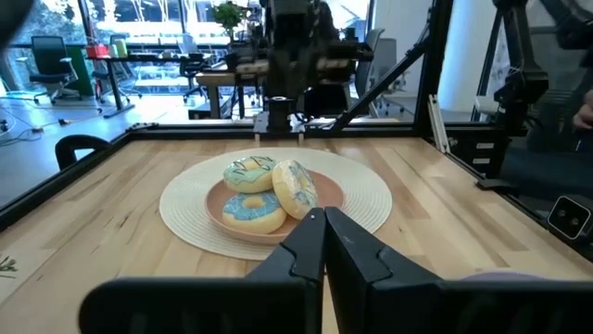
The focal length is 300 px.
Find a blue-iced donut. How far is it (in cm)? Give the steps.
Location: (254, 213)
Endpoints: (223, 212), (284, 212)
Size in pixels = 284 - 223 = 61 px
Actual size: about 7.7 cm
Distance from the camera = focal length * actual size / size in pixels = 300 * 7.7 / 61 = 37.9 cm
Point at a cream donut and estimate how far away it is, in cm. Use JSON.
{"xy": [295, 190], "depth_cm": 35.8}
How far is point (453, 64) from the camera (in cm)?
366.8
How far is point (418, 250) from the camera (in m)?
0.359
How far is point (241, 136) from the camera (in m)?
0.759
